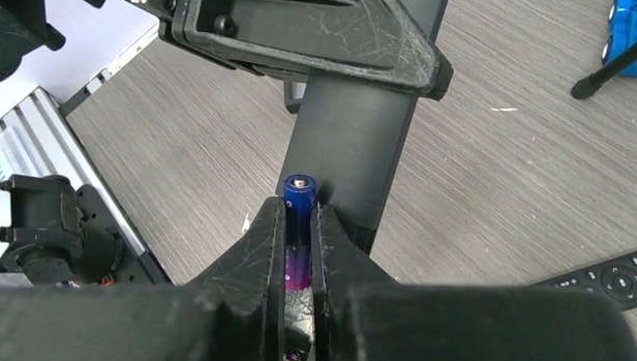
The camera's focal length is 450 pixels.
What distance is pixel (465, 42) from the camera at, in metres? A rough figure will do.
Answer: I'd say 0.49 m.
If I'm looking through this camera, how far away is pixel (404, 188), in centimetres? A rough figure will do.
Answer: I'd say 45 cm.
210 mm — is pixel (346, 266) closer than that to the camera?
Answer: Yep
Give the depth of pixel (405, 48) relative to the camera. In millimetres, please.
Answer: Estimated at 136 mm.
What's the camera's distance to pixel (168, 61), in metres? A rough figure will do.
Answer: About 0.60 m from the camera.
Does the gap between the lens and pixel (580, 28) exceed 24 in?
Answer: Nope
